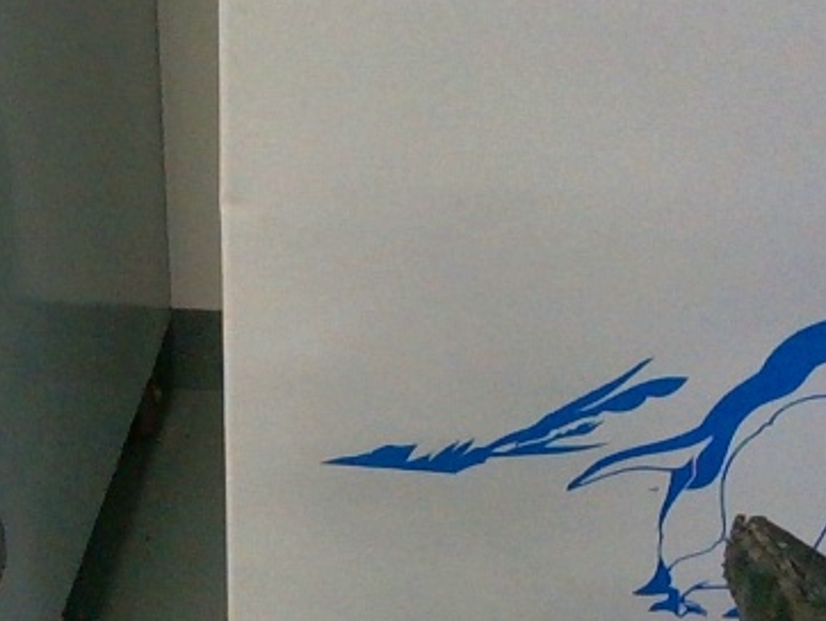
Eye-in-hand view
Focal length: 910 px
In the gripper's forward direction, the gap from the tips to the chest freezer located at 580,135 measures 6.3 inches.
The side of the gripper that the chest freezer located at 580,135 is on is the right.
